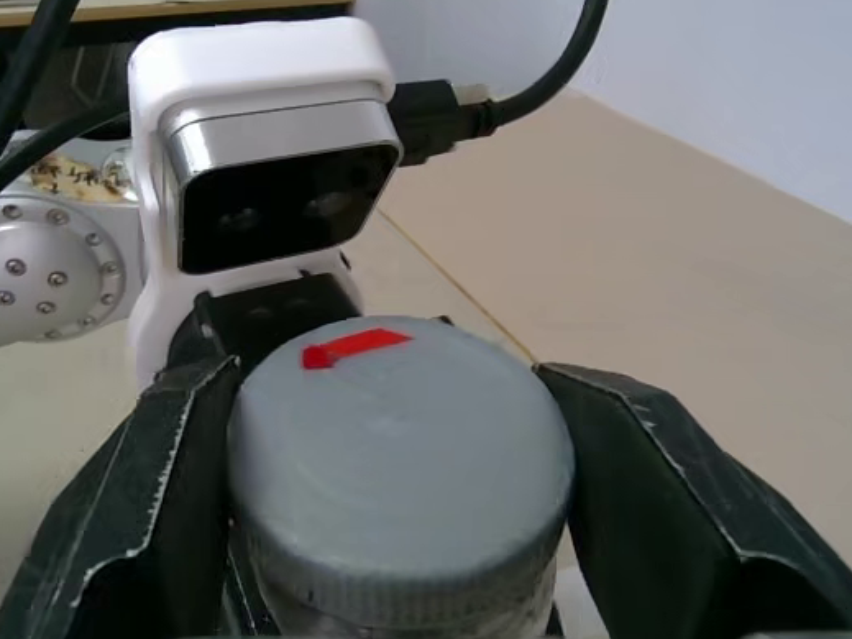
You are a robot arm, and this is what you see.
- Tell me if the round grey ribbed screw lid at (396,460) would slide into a 0.08 metres opening without touching the sides. Yes or no?
- Yes.
